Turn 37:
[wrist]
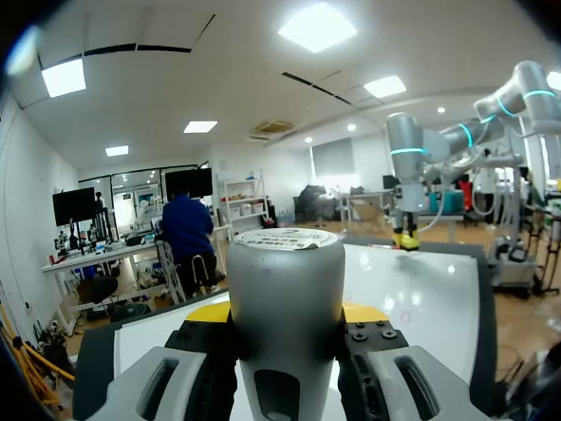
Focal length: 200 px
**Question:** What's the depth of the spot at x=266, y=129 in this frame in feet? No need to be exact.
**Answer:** 15 ft from the camera.

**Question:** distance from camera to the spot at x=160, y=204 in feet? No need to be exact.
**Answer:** Its depth is about 9 ft.

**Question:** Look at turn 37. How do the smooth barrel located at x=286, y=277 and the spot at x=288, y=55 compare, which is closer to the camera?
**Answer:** The smooth barrel located at x=286, y=277.

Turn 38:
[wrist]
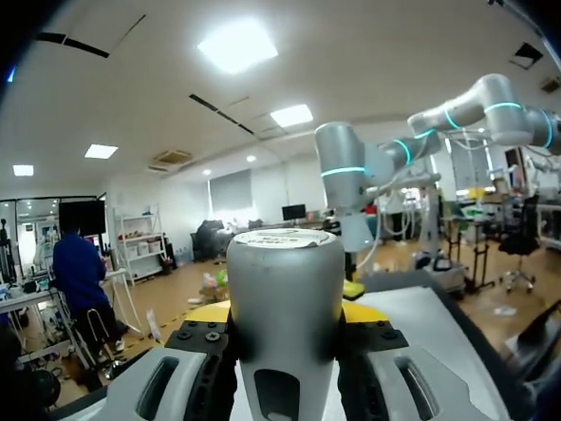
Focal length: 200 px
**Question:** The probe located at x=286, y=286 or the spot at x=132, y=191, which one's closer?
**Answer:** The probe located at x=286, y=286 is closer.

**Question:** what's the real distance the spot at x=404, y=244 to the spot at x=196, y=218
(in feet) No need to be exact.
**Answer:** The distance is about 18 ft.

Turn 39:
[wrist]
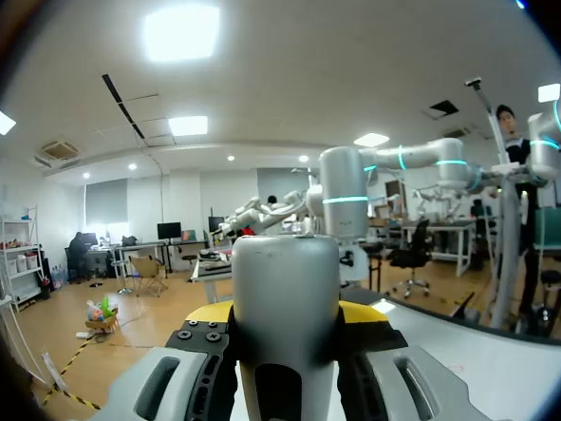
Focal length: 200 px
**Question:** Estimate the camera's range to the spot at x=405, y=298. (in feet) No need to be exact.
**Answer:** It's roughly 6 ft from the lens.

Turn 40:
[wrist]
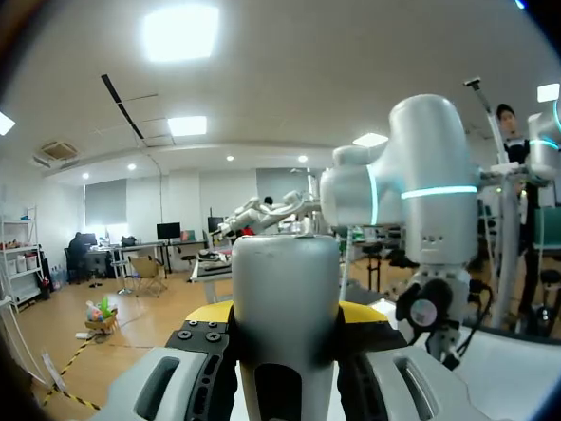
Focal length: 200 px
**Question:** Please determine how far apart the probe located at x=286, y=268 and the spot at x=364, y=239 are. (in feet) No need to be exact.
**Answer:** My estimate is 8 ft.

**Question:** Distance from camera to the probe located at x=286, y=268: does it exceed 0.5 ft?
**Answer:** No.

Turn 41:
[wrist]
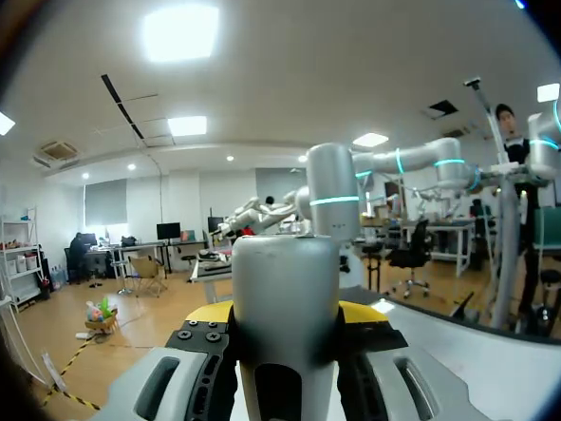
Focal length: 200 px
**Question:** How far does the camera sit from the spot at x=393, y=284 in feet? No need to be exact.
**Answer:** 8 ft from the camera.

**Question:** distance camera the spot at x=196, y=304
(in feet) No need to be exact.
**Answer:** I'd say 8 ft.

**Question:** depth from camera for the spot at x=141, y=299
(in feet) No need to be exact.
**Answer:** It's about 8 ft away.

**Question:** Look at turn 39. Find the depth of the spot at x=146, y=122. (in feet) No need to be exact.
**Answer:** About 7 ft from the camera.

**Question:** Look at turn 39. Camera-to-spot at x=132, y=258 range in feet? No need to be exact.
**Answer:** I'd estimate 8 ft.

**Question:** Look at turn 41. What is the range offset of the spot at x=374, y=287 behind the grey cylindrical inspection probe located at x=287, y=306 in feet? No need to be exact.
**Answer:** Around 7 ft, I think.

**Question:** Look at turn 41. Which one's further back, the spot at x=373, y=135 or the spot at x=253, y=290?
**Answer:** The spot at x=373, y=135 sits farther back.

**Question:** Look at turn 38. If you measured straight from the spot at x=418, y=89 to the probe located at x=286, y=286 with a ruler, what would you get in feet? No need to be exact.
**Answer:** Somewhere around 11 ft.

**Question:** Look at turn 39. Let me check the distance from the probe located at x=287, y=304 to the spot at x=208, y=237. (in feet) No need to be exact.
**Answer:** Close to 16 ft.

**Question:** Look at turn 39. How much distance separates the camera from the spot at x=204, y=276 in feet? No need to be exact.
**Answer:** The spot at x=204, y=276 sits about 4 ft away.

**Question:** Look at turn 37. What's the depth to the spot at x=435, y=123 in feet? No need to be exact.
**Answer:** Roughly 12 ft.

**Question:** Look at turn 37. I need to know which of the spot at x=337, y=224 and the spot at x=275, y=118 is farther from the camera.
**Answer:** The spot at x=337, y=224 lies farther out.

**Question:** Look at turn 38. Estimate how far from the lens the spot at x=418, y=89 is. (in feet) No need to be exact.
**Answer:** Roughly 7 ft from the viewpoint.

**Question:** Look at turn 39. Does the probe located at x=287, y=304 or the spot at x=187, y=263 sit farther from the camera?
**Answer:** I'd go with the spot at x=187, y=263.

